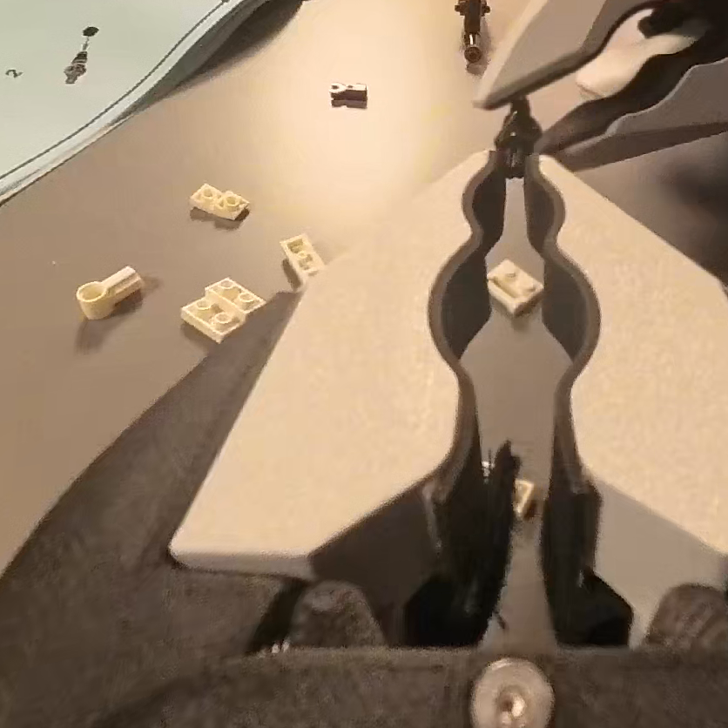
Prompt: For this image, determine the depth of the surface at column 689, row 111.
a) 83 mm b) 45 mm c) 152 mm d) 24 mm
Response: c)

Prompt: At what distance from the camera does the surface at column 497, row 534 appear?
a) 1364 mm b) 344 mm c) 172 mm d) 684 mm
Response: c)

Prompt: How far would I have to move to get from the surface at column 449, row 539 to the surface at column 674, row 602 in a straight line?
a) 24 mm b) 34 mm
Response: a)

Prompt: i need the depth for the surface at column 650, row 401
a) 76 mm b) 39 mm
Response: a)

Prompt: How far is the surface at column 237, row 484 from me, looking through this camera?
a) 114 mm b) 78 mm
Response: b)

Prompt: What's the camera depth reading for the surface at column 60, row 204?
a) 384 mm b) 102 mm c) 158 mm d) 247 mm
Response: d)

